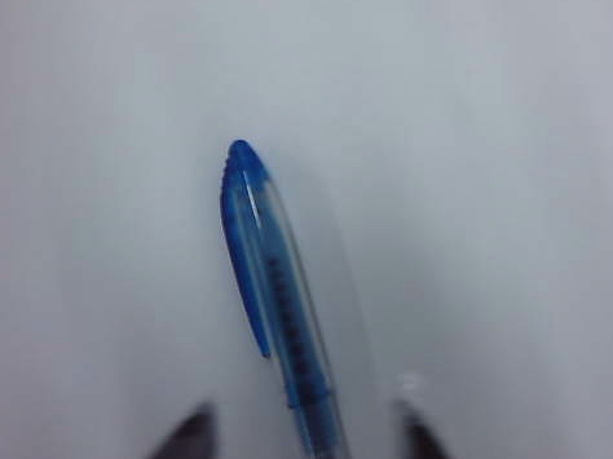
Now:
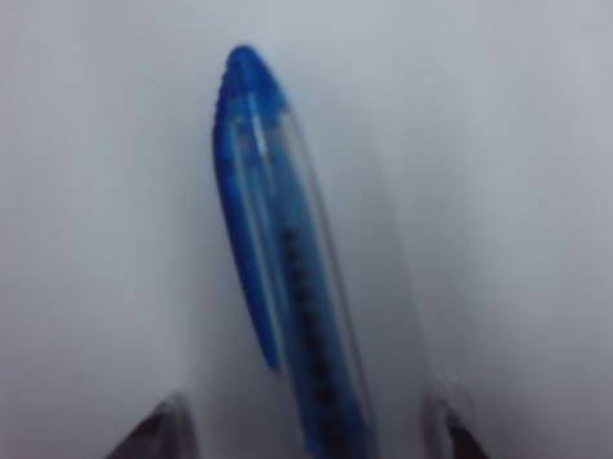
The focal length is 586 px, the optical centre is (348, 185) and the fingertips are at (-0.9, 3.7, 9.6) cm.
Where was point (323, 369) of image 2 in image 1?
[298, 350]
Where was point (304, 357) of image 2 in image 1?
[285, 342]
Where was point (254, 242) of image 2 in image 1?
[250, 269]
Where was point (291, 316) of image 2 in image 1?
[276, 316]
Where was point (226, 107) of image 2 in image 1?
[229, 180]
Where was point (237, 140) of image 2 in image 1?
[237, 201]
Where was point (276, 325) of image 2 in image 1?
[266, 323]
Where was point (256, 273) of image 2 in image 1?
[252, 289]
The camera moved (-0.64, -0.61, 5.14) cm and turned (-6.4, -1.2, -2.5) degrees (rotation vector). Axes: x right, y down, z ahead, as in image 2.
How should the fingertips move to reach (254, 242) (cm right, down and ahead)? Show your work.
In image 1: (250, 269)
Lens distortion: small
Corrected for the turn = (250, 269) rotated by (6.4, 1.2, 2.5) degrees = (261, 199)
Disparity in y = 199 − 242 = -43 px
Pixels from centre = 199 − 185 = 14 px
Depth = (focal length × move down − pixels from centre × move ahead) ÷ disparity = (586 × (-0.61) − 14 × 5.14) ÷ (-43) = (-357.46 − 71.96) ÷ (-43) = -429.42 ÷ (-43) = 10.0 cm
Right of the camera = (x − centre x) × depth ÷ focal length = (254 − 348) × 10.0 ÷ 586 = -1.6 cm
Down from the camera = (y − centre y) × depth ÷ focal length = (242 − 185) × 10.0 ÷ 586 = 1.0 cm
From the fingertips = (right, down, depth) − fingertips = (-1.6, 1.0, 10.0) − (-0.9, 3.7, 9.6) = (-0.7, -2.7, 0.4) cm
Would closing now pinch that exact spot? no
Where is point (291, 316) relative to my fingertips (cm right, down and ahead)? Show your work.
In image 1: (276, 316)
Lens distortion: small
Corrected for the turn = (276, 316) rotated by (6.4, 1.2, 2.5) degrees = (286, 246)
Disparity in y = 246 − 316 = -70 px
Pixels from centre = 246 − 185 = 61 px
Depth = (focal length × move down − pixels from centre × move ahead) ÷ disparity = (586 × (-0.61) − 61 × 5.14) ÷ (-70) = (-357.46 − 313.54) ÷ (-70) = -671 ÷ (-70) = 9.6 cm
Right of the camera = (x − centre x) × depth ÷ focal length = (291 − 348) × 9.6 ÷ 586 = -0.9 cm
Down from the camera = (y − centre y) × depth ÷ focal length = (316 − 185) × 9.6 ÷ 586 = 2.1 cm
From the fingertips = (right, down, depth) − fingertips = (-0.9, 2.1, 9.6) − (-0.9, 3.7, 9.6) = (0.0, -1.6, 0.0) cm
Would closing now pinch that exact spot? maybe
